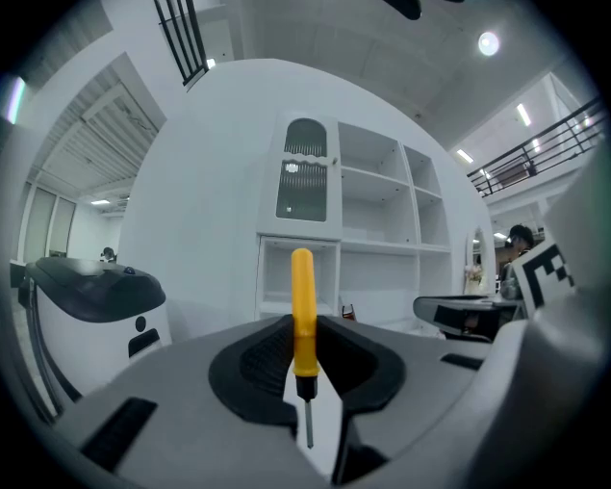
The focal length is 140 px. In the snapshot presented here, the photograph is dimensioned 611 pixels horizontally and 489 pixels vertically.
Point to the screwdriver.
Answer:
(301,296)

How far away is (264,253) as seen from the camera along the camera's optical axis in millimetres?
504

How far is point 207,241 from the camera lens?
707 millimetres

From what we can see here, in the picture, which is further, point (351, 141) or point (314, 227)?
point (351, 141)

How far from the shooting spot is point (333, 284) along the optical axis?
529 millimetres

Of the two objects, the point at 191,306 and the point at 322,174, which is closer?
the point at 322,174

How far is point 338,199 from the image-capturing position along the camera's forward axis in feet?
1.770

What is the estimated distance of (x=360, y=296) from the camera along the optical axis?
771 mm

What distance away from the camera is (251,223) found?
0.750 m

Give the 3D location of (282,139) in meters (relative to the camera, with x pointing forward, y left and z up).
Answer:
(0.554, 0.101, 0.466)

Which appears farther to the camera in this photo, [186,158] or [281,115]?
[186,158]

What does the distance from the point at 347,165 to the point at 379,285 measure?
78.8 centimetres

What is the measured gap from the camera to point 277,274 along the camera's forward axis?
0.721m

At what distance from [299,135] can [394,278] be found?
95.6cm

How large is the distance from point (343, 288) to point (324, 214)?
45.0 cm

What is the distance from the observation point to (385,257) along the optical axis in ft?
2.714

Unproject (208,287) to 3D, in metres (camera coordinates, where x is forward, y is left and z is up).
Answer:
(0.676, 0.520, -0.230)

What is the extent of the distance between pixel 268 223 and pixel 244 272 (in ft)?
1.194
